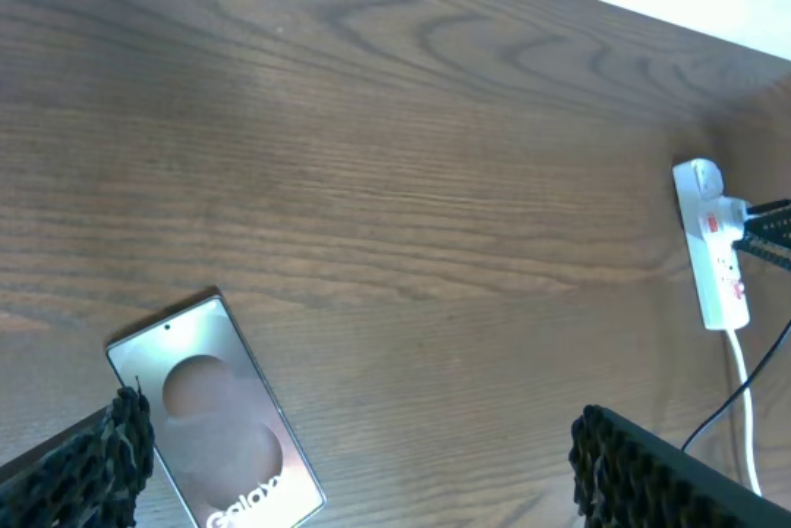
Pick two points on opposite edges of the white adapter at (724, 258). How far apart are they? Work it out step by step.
Physical size ≈ 20.5 cm
Opposite edges: (704, 158), (738, 328)
Apparent size = √((738 - 704)² + (328 - 158)²) = 173 px
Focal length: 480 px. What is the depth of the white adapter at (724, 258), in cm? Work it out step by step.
Distance = focal length × physical size / apparent size = 480 × 20.5 / 173 = 56.9 cm
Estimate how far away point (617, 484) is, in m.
0.08
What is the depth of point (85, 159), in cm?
30.8
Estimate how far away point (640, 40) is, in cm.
61.0
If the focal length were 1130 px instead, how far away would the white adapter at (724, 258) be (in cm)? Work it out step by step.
Distance = focal length × physical size / apparent size = 1130 × 20.5 / 173 = 133.9 cm
